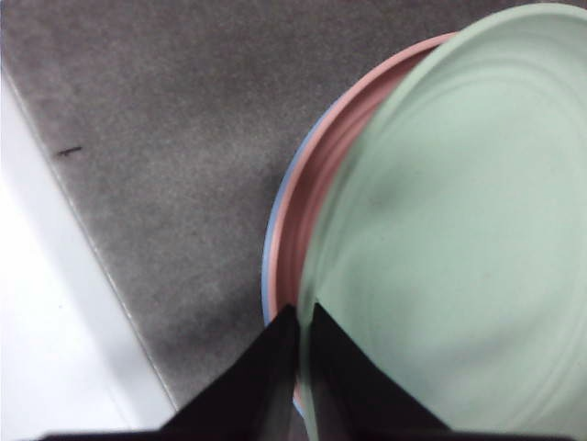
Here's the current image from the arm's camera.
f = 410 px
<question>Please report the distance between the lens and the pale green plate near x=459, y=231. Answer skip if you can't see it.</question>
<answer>Approx. 158 mm</answer>
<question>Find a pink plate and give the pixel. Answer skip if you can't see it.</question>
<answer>x=321, y=175</answer>
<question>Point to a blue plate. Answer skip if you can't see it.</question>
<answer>x=266, y=260</answer>
